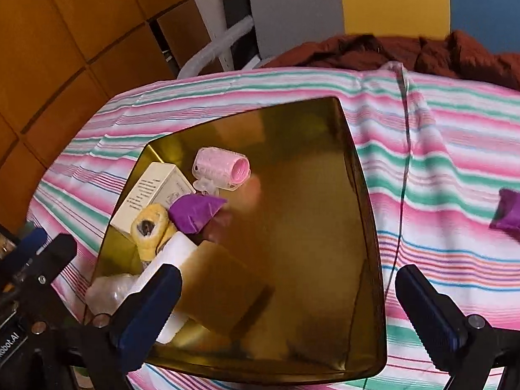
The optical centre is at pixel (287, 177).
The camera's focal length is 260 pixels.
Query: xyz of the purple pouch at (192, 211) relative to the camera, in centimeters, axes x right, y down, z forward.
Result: (-9.8, 2.2, 25.1)
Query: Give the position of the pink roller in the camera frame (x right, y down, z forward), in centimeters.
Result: (-6.9, -2.5, 27.9)
